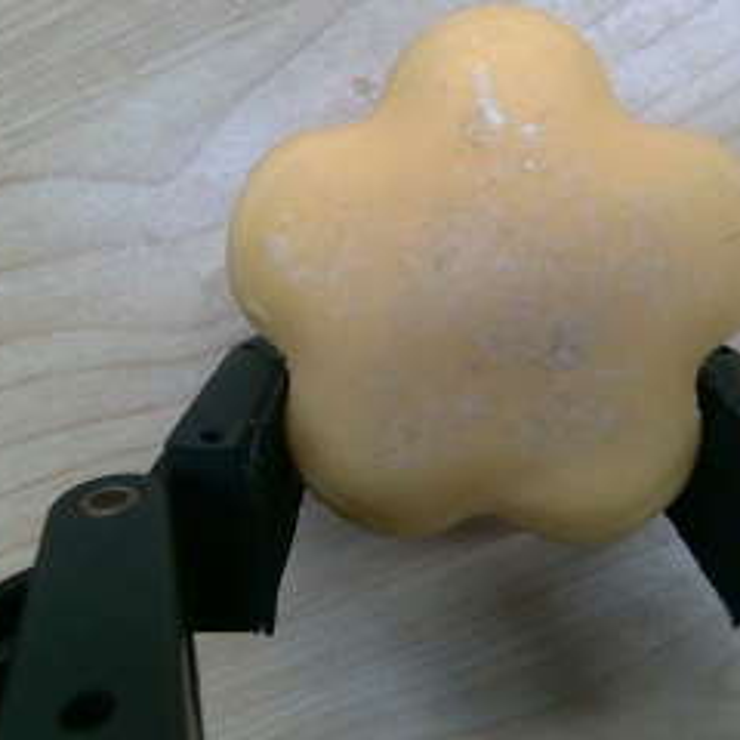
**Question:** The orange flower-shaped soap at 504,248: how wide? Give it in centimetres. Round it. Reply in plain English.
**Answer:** The estimated width of the orange flower-shaped soap at 504,248 is 6 centimetres.

